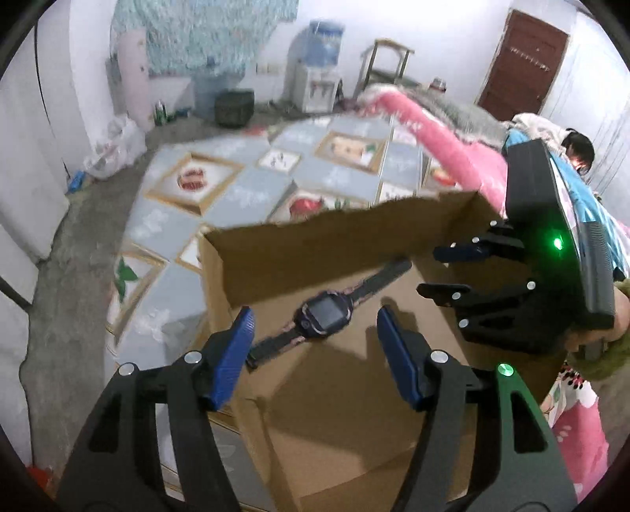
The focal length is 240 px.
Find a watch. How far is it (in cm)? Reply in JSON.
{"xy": [325, 313], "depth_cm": 23.3}
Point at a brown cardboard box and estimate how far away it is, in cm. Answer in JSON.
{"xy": [329, 431], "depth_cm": 17.6}
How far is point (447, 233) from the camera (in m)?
0.293
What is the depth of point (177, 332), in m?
0.209
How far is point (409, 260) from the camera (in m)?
0.303
